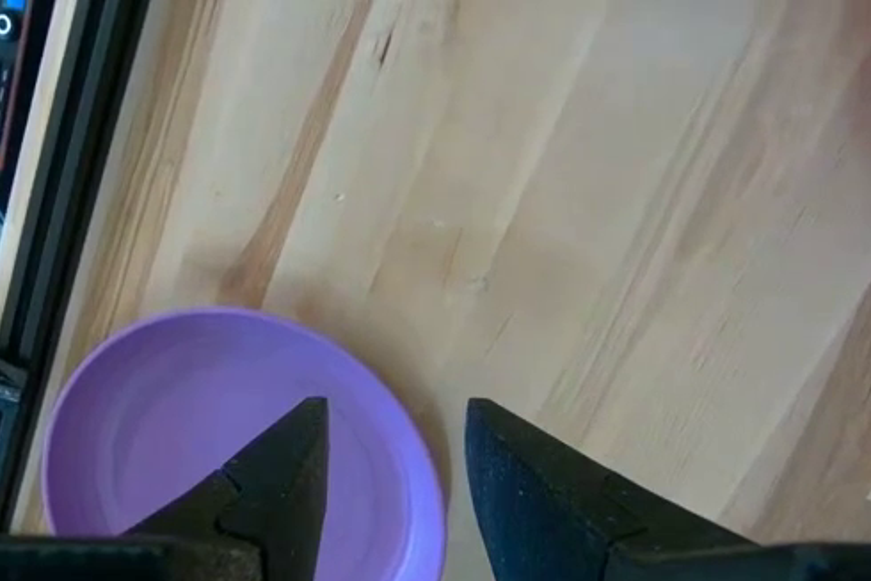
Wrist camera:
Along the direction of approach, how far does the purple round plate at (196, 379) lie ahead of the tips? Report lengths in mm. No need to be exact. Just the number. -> 158
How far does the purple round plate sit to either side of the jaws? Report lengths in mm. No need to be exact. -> 87 to the left
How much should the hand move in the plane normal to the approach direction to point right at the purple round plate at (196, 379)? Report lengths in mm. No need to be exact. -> 87 to the left, 66 down
